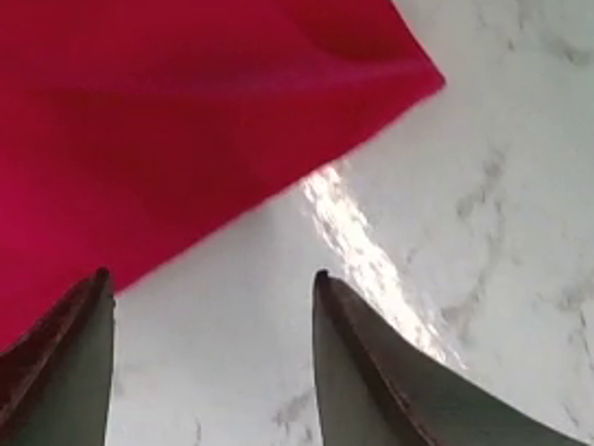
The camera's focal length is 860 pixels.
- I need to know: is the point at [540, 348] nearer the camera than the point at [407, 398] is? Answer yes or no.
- no
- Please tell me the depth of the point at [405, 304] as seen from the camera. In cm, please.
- 19.1 centimeters
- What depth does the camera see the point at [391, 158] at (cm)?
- 18.3 centimeters
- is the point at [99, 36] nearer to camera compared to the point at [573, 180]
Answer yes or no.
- yes
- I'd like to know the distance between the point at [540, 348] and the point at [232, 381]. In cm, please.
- 7.0 centimeters
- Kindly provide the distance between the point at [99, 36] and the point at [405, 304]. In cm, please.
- 8.8 centimeters
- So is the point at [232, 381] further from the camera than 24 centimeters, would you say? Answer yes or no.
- no
